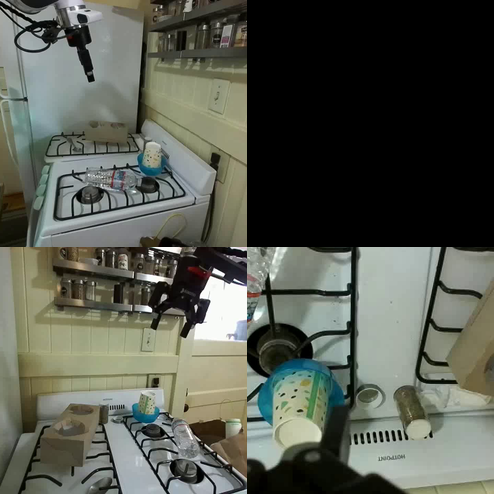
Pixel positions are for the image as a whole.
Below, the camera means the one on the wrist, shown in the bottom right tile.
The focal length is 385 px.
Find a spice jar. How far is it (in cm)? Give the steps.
Position in the image: (411, 408)
Endpoints: (400, 416), (424, 408)
Span in the image = √((424 − 400)² + (416 − 408)²) = 25 px
Physical span ≈ 4.0 cm
Depth = focal length × physical span ÷ span in the image = 385 × 4.0 ÷ 25 = 61.6 cm
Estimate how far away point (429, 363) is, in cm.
60.4
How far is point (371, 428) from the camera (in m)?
0.66
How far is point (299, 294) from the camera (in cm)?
54.0
